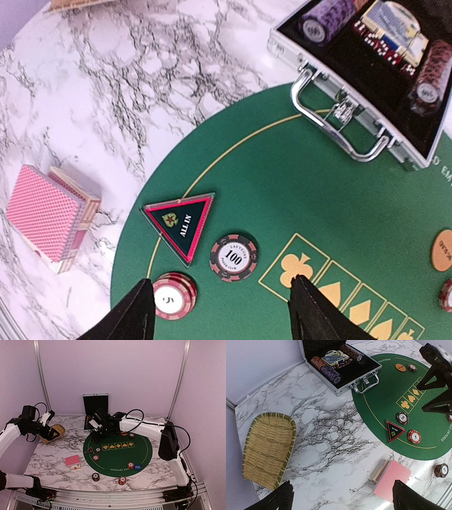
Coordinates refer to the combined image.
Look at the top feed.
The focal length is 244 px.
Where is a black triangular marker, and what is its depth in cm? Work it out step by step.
Location: (180, 223)
Edge pixels: (179, 203), (190, 263)
Size in pixels = √((190 - 179)² + (263 - 203)²) = 61 px
True size ≈ 5.3 cm
Depth = focal length × true size / size in pixels = 244 × 5.3 / 61 = 21.2 cm
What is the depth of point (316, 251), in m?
0.200
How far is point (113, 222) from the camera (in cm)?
21.5
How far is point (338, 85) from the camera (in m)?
0.200
